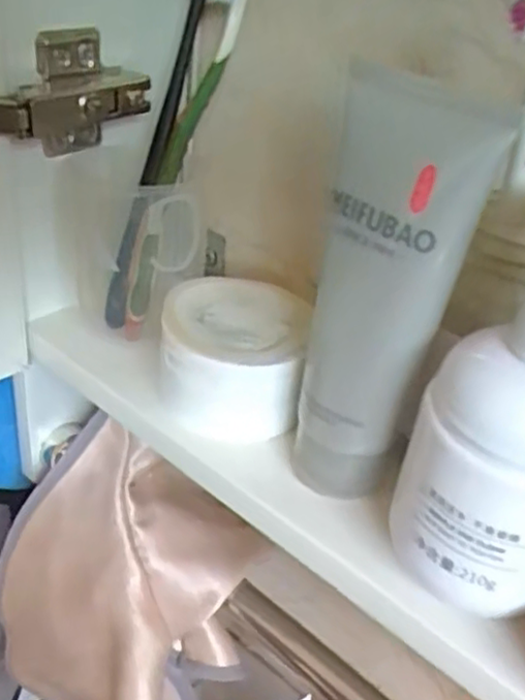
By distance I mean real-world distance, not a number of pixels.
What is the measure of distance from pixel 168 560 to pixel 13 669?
154mm

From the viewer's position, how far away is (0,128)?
0.917 feet

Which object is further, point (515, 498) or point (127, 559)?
point (127, 559)

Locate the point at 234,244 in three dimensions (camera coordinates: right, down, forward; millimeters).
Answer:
(-15, -57, 385)

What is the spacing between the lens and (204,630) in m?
0.340

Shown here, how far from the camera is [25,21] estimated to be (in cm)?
33.7

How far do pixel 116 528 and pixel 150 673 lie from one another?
6.7 centimetres

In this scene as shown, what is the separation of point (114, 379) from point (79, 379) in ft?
0.065

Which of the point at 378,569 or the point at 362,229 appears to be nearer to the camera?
the point at 362,229

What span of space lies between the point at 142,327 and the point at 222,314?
4.9cm

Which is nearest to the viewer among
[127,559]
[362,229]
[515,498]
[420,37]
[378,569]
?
[515,498]

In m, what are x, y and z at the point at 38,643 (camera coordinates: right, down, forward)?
(-0.122, 0.160, 0.390)

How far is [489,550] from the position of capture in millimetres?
208

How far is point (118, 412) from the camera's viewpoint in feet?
1.038

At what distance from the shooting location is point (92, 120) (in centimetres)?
30.2

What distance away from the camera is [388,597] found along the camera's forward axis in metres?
0.245

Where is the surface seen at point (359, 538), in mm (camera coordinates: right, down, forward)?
(36, 69, 262)

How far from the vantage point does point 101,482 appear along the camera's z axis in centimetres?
35.9

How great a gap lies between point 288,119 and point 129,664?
0.864 feet

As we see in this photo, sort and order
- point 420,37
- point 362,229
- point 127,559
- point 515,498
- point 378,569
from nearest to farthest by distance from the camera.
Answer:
point 515,498, point 362,229, point 378,569, point 420,37, point 127,559

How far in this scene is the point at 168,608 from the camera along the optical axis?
339 millimetres

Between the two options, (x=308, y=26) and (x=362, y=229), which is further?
(x=308, y=26)

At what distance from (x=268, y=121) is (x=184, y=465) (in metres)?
0.165
